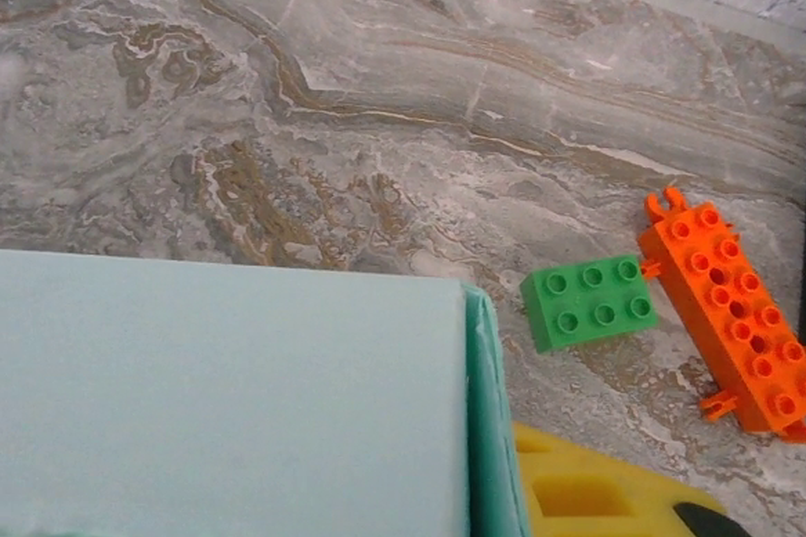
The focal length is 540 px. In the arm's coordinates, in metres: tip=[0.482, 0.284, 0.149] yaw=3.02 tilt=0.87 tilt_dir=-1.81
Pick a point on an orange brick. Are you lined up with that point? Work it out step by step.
Orange brick: pixel (733, 327)
Spot straight below the gripper: (450, 448)
Gap right in the image ≈ 0.132 m
Gap up in the image ≈ 0.050 m
Image right, in the arm's axes = (cos(yaw), sin(yaw)) = (cos(3.02), sin(3.02)) = (-0.993, 0.121)
Image up, in the arm's axes = (-sin(yaw), cos(yaw)) = (-0.121, -0.993)
Move = gap right × image right + gap up × image up = 0.132 × (-0.993, 0.121) + 0.050 × (-0.121, -0.993) = (-0.137, -0.034) m
Target = tip + move = (0.482, 0.284) + (-0.137, -0.034) = (0.345, 0.250) m
Length of the move = √((-0.137)² + (-0.034)²) = 0.141 m
Lined up (within 0.02 m)? 0.141 ≥ 0.02, so no
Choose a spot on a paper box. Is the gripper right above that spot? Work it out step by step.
Paper box: pixel (235, 410)
Spot straight below the gripper: (450, 448)
Gap right in the image ≈ -0.031 m
Gap up in the image ≈ 0.003 m
Image right, in the arm's axes = (cos(yaw), sin(yaw)) = (cos(3.02), sin(3.02)) = (-0.993, 0.121)
Image up, in the arm's axes = (-sin(yaw), cos(yaw)) = (-0.121, -0.993)
Move = gap right × image right + gap up × image up = -0.031 × (-0.993, 0.121) + 0.003 × (-0.121, -0.993) = (0.030, -0.007) m
Target = tip + move = (0.482, 0.284) + (0.030, -0.007) = (0.512, 0.277) m
Length of the move = √(0.030² + (-0.007)²) = 0.031 m
Lined up (within 0.02 m)? 0.031 ≥ 0.02, so no
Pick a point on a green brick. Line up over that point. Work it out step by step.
Green brick: pixel (591, 302)
Spot straight below the gripper: (450, 448)
Gap right in the image ≈ 0.073 m
Gap up in the image ≈ 0.061 m
Image right, in the arm's axes = (cos(yaw), sin(yaw)) = (cos(3.02), sin(3.02)) = (-0.993, 0.121)
Image up, in the arm's axes = (-sin(yaw), cos(yaw)) = (-0.121, -0.993)
Move = gap right × image right + gap up × image up = 0.073 × (-0.993, 0.121) + 0.061 × (-0.121, -0.993) = (-0.080, -0.052) m
Target = tip + move = (0.482, 0.284) + (-0.080, -0.052) = (0.402, 0.232) m
Length of the move = √((-0.080)² + (-0.052)²) = 0.095 m
Lined up before the move (within 0.02 m)? 0.095 ≥ 0.02, so no
